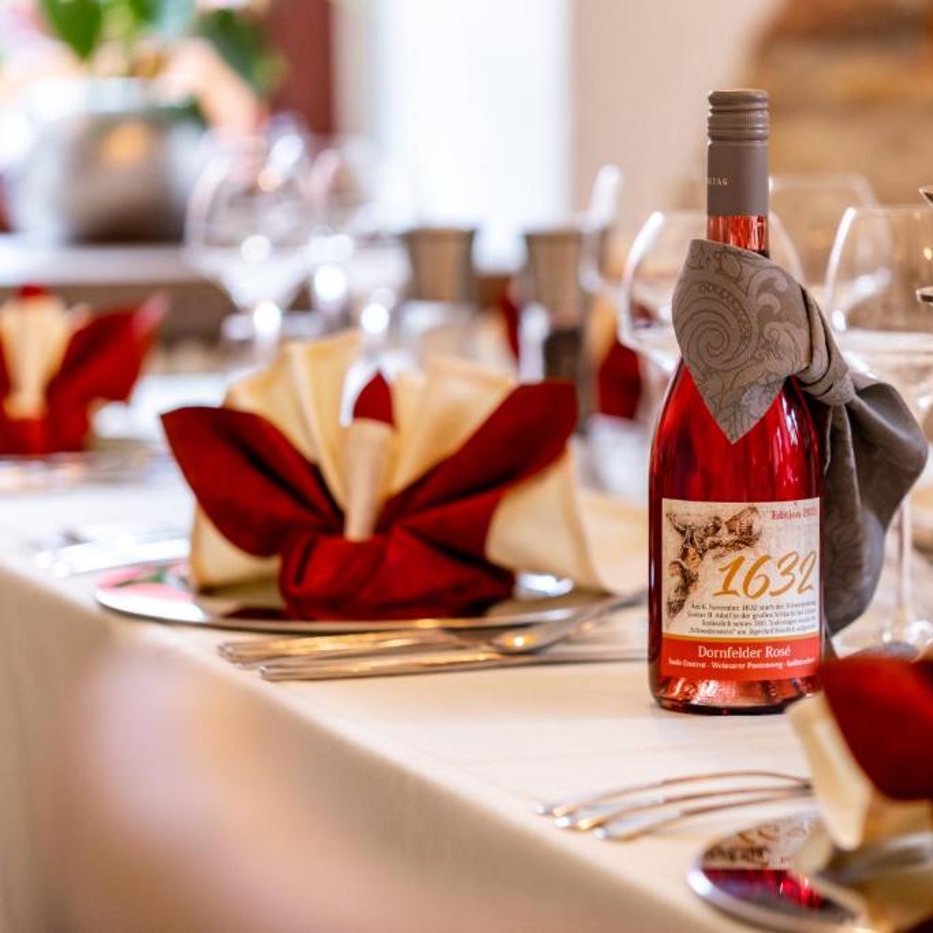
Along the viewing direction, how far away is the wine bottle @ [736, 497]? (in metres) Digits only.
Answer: 1.42
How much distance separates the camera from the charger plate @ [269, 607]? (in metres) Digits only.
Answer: 1.68
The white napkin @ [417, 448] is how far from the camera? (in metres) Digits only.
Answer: 1.73
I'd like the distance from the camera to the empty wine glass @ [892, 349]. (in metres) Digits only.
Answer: 1.64
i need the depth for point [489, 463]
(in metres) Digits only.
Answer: 1.70
